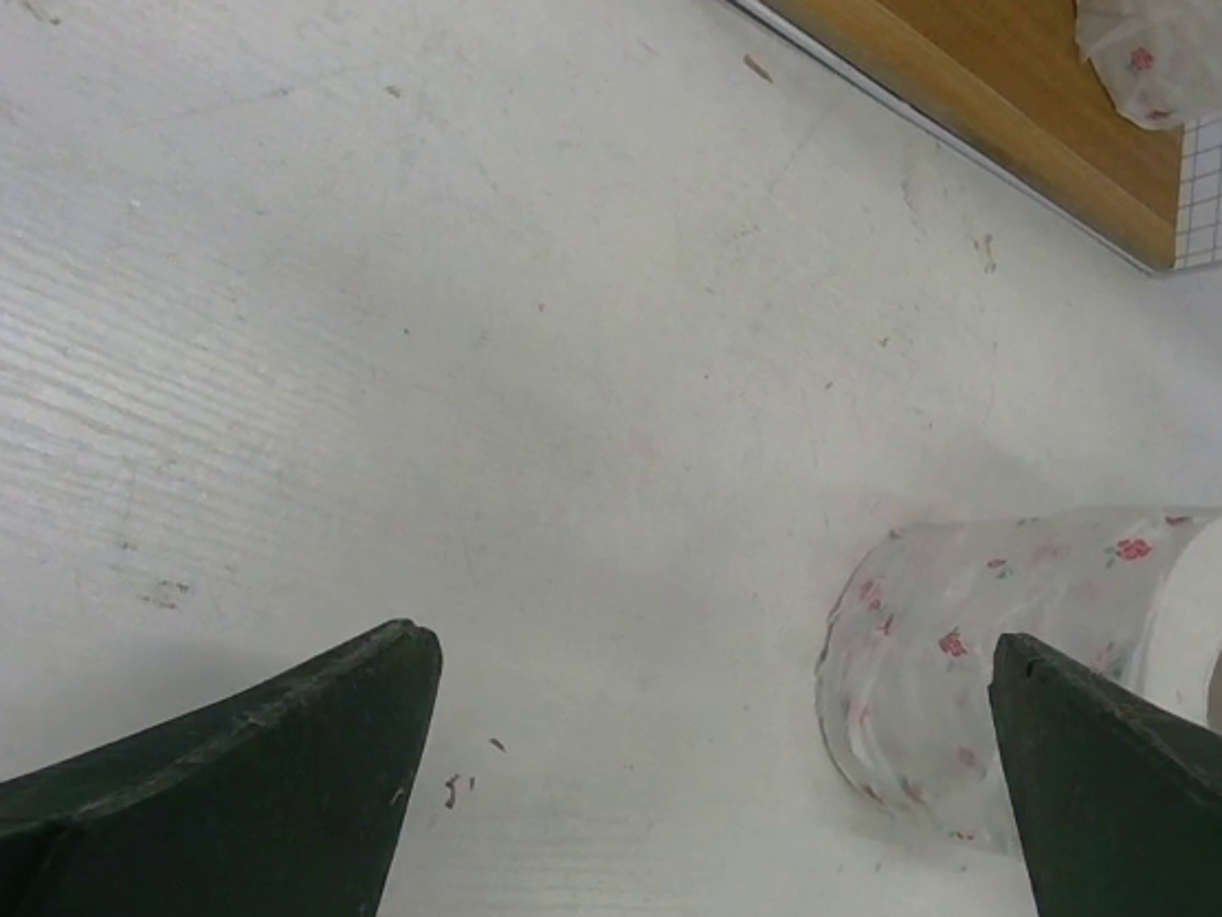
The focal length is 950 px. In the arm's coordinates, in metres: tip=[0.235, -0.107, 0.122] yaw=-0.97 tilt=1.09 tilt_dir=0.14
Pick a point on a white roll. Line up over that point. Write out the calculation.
White roll: at (1152, 592)
Where the gripper would land: (424, 615)
Offset right in the picture ≈ 0.148 m
Offset up in the picture ≈ 0.007 m
Picture right, in the arm's axes = (cos(yaw), sin(yaw)) = (cos(-0.97), sin(-0.97)) = (0.565, -0.825)
Picture up, in the arm's axes = (-sin(yaw), cos(yaw)) = (0.825, 0.565)
Move = offset right × picture right + offset up × picture up = 0.148 × (0.565, -0.825) + 0.007 × (0.825, 0.565) = (0.089, -0.118) m
Target = tip + move = (0.235, -0.107) + (0.089, -0.118) = (0.324, -0.225) m
Length of the move = √(0.089² + (-0.118)²) = 0.148 m
Lined up before moving (within 0.02 m)? 0.148 ≥ 0.02, so no
